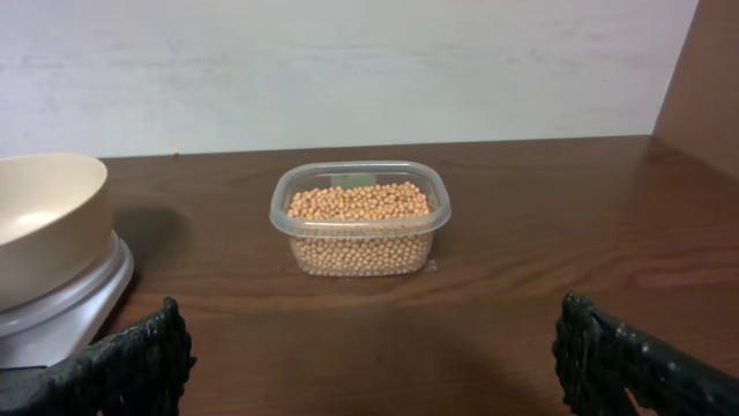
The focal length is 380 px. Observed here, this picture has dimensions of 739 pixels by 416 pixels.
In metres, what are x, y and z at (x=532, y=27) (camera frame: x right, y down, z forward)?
(0.244, -0.261, 0.543)

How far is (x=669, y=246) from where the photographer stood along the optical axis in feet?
1.25

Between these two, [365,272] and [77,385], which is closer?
[77,385]

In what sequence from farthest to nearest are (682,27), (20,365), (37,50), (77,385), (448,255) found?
(682,27) > (37,50) > (448,255) > (20,365) > (77,385)

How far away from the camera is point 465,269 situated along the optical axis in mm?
356

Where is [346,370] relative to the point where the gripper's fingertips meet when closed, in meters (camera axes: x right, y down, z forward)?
(-0.013, 0.082, 0.172)

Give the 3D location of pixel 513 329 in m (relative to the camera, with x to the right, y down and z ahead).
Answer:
(0.116, 0.098, 0.294)

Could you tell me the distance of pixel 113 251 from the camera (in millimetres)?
326

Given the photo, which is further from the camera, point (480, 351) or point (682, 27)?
point (682, 27)

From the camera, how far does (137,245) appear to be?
1.302ft

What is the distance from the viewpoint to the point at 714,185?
0.49 m

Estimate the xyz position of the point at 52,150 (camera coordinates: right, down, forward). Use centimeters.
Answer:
(-48.3, -8.5, 57.1)

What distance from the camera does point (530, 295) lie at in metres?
0.33

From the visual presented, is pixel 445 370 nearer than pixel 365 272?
Yes

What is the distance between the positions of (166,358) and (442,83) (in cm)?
56.0

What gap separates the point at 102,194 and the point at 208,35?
31.0 centimetres

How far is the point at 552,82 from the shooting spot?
587 mm

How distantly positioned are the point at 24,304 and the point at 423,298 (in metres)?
0.30

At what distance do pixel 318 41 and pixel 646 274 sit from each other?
18.87 inches

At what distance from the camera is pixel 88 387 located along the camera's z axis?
0.219 ft

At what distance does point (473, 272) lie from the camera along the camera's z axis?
35.3 cm

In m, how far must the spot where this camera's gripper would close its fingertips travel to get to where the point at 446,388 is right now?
0.19

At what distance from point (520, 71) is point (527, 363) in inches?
18.09

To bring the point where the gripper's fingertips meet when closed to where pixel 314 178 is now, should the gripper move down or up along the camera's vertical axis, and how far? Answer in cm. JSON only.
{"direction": "up", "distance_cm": 6.2}

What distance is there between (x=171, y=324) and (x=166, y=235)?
364 millimetres

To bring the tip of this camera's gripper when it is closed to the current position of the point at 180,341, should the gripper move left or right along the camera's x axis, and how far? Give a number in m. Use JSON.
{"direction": "left", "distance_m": 0.046}

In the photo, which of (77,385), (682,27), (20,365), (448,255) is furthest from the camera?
(682,27)
